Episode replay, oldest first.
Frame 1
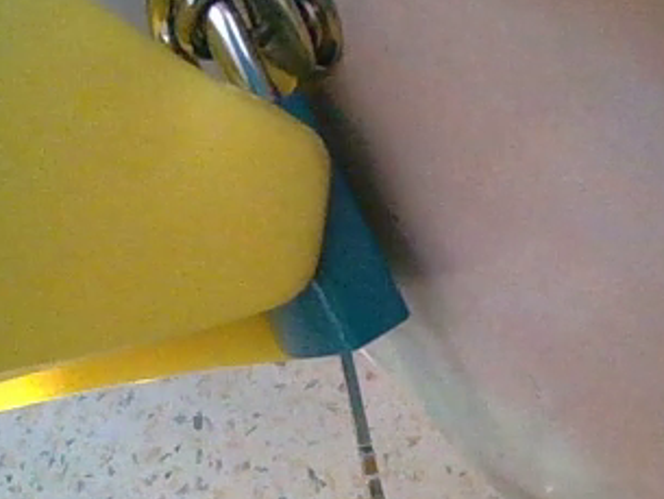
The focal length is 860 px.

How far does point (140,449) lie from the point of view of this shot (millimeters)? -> 225 mm.
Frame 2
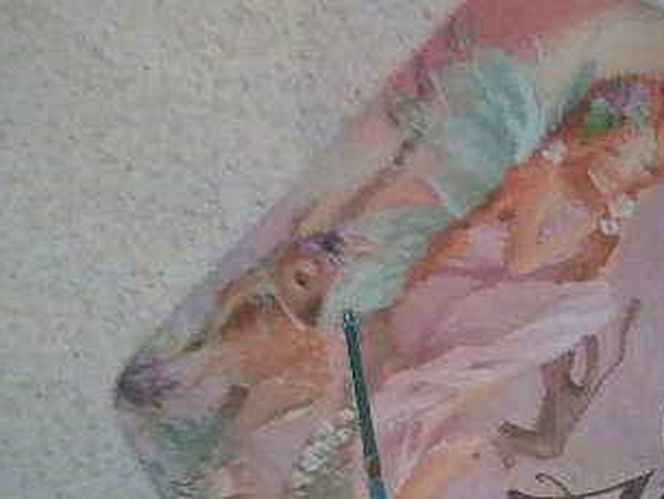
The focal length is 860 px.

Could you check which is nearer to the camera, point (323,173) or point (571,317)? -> Point (571,317) is nearer the lens.
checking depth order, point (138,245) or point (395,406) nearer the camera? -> Point (395,406) is closer.
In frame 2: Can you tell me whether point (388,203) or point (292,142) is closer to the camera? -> Point (388,203) is in front.
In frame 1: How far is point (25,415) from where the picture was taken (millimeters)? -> It's roughly 254 mm from the lens.
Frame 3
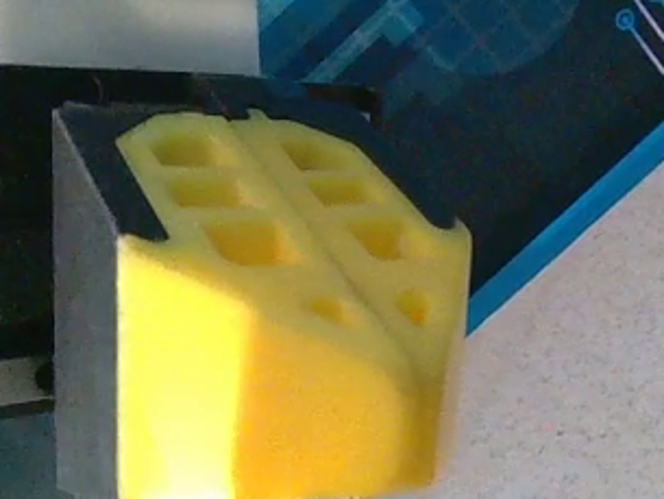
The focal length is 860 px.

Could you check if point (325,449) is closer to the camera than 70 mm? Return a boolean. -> false
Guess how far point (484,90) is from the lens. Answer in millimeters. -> That's 745 mm.
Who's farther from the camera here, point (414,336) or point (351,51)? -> Point (351,51).
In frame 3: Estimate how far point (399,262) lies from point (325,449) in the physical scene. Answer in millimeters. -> roughly 27 mm
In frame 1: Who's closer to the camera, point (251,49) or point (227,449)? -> Closer: point (251,49)
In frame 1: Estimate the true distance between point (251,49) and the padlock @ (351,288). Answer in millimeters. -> Roughly 25 mm.
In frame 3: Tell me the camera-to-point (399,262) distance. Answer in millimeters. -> Its depth is about 110 mm.
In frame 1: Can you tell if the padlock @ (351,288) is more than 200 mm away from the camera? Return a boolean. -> false
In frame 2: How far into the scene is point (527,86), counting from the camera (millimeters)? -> It's about 220 mm away.
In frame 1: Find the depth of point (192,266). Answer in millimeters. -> Depth: 69 mm.
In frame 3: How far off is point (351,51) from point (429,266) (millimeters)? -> About 636 mm, straight-line.
